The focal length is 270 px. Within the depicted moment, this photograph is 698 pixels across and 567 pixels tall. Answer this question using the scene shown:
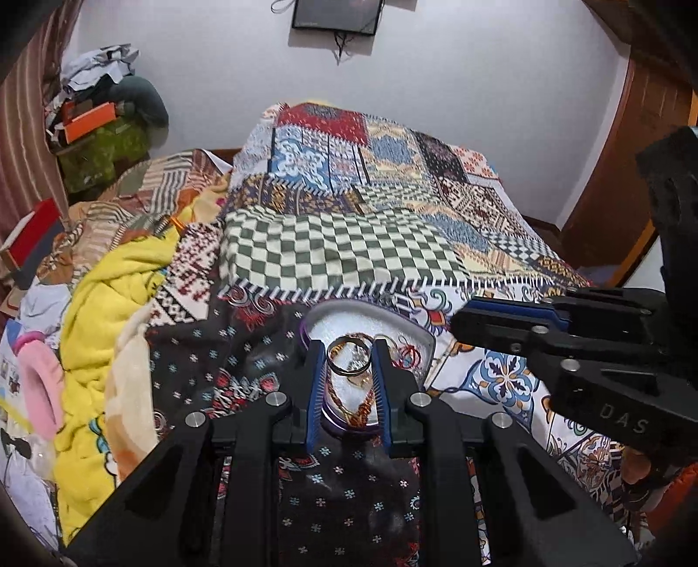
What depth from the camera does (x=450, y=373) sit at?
0.212m

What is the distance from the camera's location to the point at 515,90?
1077 mm

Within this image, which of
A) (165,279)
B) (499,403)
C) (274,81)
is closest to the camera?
(499,403)

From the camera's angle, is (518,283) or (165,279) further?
(518,283)

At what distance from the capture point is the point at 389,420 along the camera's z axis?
0.074 m

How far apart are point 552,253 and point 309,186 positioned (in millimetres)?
559

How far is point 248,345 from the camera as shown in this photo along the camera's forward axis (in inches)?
7.34

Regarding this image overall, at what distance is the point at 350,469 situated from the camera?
14.3 centimetres

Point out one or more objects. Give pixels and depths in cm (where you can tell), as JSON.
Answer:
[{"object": "tray", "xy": [425, 345], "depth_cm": 19.6}, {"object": "bangle", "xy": [349, 359]}]

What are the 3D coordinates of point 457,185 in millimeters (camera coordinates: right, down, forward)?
(282, -250, 632)

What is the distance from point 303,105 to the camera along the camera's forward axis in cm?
63.8

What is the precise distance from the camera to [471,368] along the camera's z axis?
219mm

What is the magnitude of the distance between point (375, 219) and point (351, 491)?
0.322 metres

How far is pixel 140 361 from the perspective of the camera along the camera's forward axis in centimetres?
17.7

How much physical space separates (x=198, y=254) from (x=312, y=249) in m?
0.130

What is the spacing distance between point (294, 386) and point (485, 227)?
0.553 metres

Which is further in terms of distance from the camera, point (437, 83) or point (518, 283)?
point (437, 83)

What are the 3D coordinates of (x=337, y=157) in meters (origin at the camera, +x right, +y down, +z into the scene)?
(-0.028, -0.282, 0.565)
